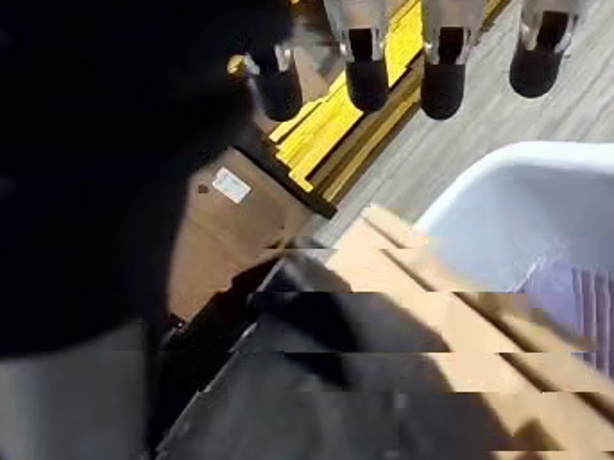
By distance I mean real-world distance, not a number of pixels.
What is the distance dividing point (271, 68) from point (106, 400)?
4.10 inches

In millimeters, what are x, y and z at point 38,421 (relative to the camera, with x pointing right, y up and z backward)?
(-31, -22, -72)

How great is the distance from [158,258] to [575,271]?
0.302 metres

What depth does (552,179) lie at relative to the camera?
0.297 m

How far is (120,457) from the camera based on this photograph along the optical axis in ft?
0.261

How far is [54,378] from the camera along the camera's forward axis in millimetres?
70

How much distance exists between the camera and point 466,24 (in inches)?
5.66

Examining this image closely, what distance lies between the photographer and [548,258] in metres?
0.328

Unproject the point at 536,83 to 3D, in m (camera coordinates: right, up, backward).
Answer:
(0.075, 0.048, -0.173)

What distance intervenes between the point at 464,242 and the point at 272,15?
0.287 meters

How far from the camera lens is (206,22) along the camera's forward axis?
0.198ft

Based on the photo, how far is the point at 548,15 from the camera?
0.427 feet

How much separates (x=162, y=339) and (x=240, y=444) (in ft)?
0.163

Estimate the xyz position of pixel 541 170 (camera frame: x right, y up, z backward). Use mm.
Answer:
(132, 33, -300)

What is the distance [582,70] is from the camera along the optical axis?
3.631 feet

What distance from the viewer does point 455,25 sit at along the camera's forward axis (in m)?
0.142

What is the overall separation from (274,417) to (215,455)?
0.014 meters
